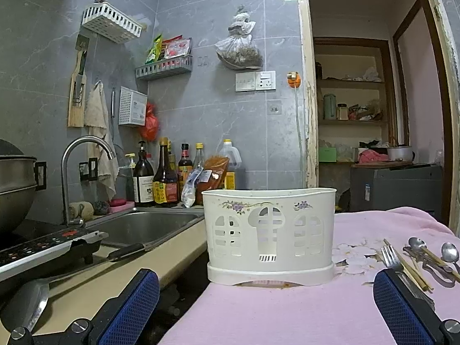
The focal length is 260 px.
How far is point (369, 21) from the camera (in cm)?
186.6
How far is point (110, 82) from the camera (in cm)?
81.0
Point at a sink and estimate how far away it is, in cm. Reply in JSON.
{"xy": [146, 228], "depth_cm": 85.5}
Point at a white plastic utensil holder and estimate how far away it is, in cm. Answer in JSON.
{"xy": [269, 236], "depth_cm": 32.7}
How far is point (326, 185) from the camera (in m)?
2.31
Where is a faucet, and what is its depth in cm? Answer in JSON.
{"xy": [65, 180], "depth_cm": 52.3}
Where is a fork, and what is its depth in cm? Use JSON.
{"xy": [390, 257], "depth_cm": 41.1}
